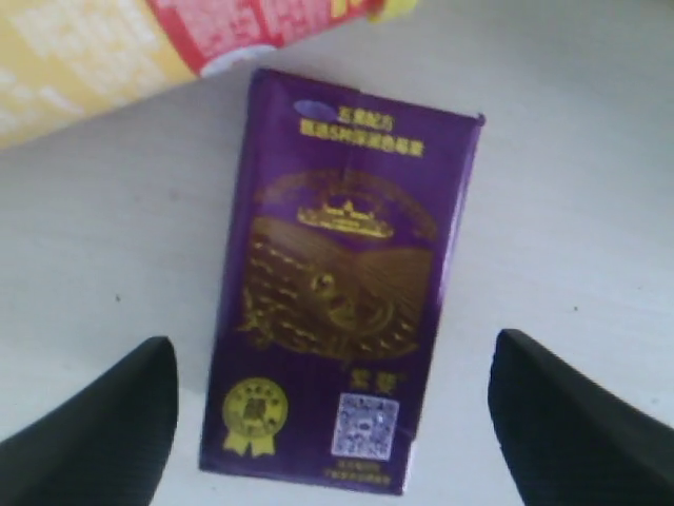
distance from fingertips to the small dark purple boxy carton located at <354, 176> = 45 millimetres
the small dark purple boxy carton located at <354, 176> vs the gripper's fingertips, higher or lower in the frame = higher
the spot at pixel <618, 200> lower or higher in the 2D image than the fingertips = higher
